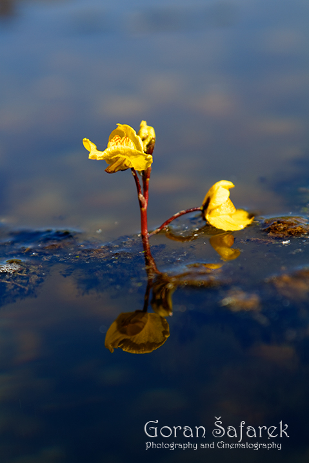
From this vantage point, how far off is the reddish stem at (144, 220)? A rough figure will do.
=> Roughly 0.18 m
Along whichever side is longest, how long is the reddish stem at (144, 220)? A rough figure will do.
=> Roughly 0.03 m
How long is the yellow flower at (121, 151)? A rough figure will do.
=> Roughly 0.02 m
